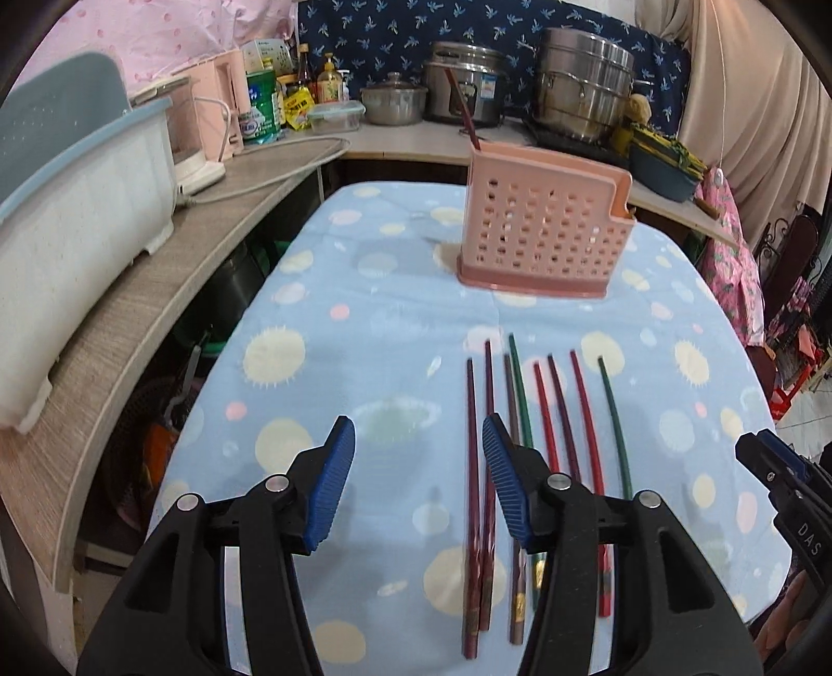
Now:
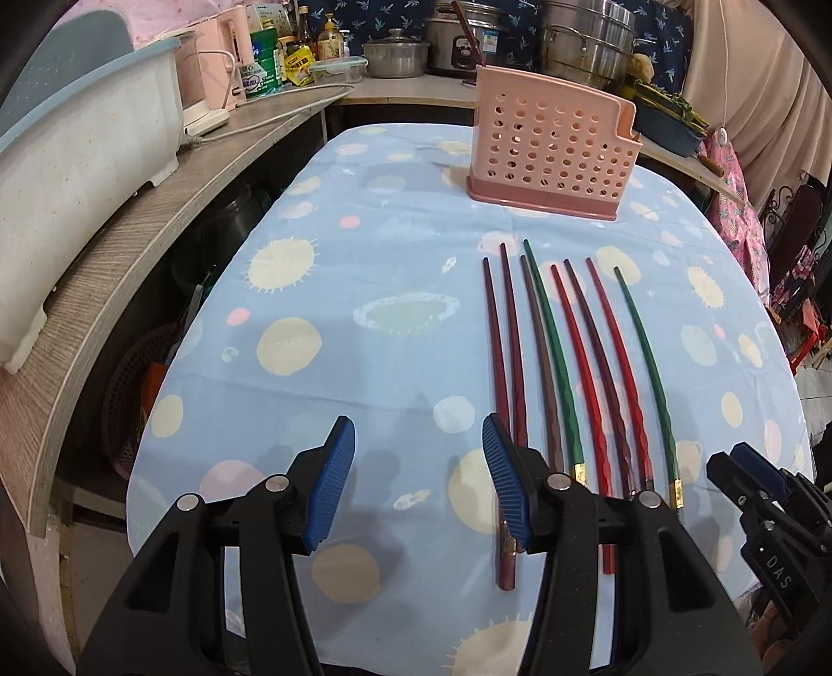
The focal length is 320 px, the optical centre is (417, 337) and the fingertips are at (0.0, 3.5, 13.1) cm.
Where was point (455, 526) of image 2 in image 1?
[428, 611]
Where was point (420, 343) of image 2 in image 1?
[403, 452]
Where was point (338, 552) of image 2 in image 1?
[330, 625]
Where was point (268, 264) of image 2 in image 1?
[262, 356]
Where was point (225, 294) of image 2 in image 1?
[223, 383]
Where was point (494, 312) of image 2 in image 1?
[473, 419]
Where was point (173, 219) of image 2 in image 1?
[169, 304]
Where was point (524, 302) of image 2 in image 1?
[504, 407]
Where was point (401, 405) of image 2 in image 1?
[383, 509]
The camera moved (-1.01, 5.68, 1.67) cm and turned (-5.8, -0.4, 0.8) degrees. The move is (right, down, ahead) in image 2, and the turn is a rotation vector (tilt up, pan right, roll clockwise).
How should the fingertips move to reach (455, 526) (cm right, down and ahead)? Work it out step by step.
Same point in image 1: (428, 611)
Lens distortion: too large to triangulate
Depth ≈ 14.8 cm
Right of the camera ≈ 2.0 cm
Down from the camera ≈ 10.0 cm
Offset = (right, down, depth) - fingertips = (2.0, 10.0, 14.8) - (0.0, 3.5, 13.1) = (2.0, 6.5, 1.7) cm
Between the fingers? no
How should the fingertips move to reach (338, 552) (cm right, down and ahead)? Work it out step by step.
Same point in image 1: (330, 625)
Lens distortion: too large to triangulate
Depth ≈ 13.7 cm
Right of the camera ≈ -4.1 cm
Down from the camera ≈ 11.3 cm
Offset = (right, down, depth) - fingertips = (-4.1, 11.3, 13.7) - (0.0, 3.5, 13.1) = (-4.1, 7.8, 0.6) cm
Between the fingers? no
